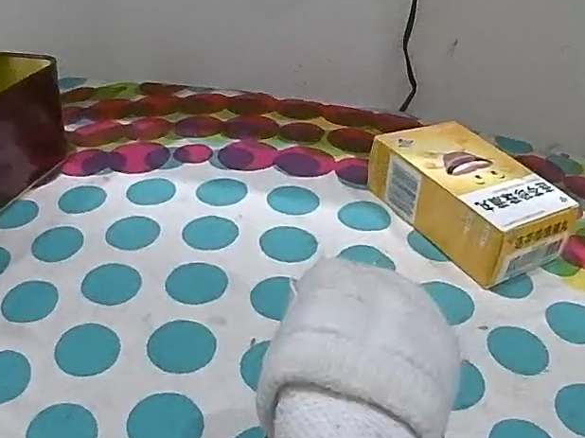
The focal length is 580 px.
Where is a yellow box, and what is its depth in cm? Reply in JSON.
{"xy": [495, 217], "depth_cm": 22.3}
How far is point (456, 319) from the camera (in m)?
0.220
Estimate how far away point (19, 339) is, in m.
0.187
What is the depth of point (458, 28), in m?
0.321
